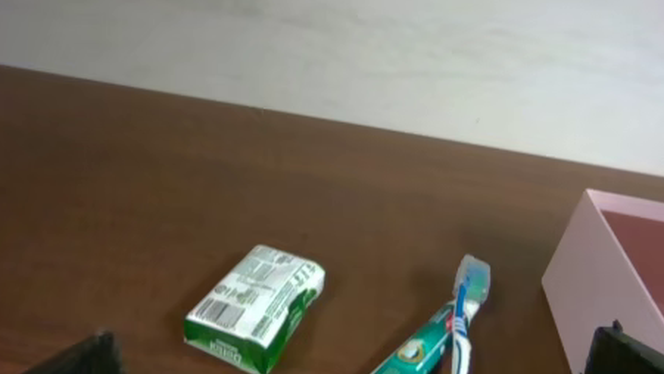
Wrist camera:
point x=174, y=155 vs point x=162, y=112, which is further away
Point x=162, y=112.
point x=461, y=193 vs point x=627, y=183, which is further away
Point x=627, y=183.
Quick one: depth of point x=43, y=108?
54.5cm.
What depth would a depth sensor at the camera report for point x=423, y=52?
57.1cm.
what is distance of point x=205, y=117 to the camera
58.0cm.
Now find how far point x=43, y=108 is from point x=162, y=112.
12.4cm.
Give the 3D distance separating point x=423, y=52 and point x=461, y=193.
18.4cm.
